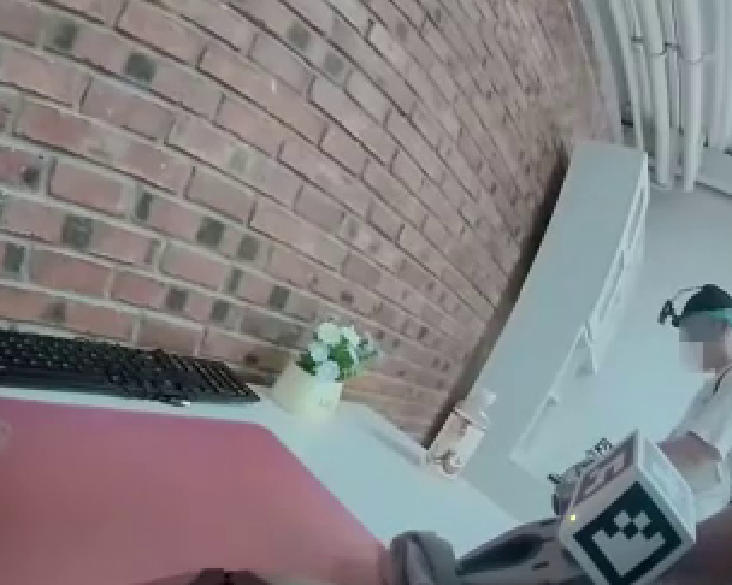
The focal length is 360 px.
depth from camera for the spot at pixel 427,181
A) 610 millimetres
B) 909 millimetres
C) 1353 millimetres
=> B) 909 millimetres
depth from camera for the spot at pixel 136,244
A) 636 millimetres
B) 899 millimetres
C) 449 millimetres
D) 318 millimetres
=> C) 449 millimetres
depth from camera for the brick wall near 63,78
A) 331 millimetres
B) 563 millimetres
C) 194 millimetres
=> A) 331 millimetres
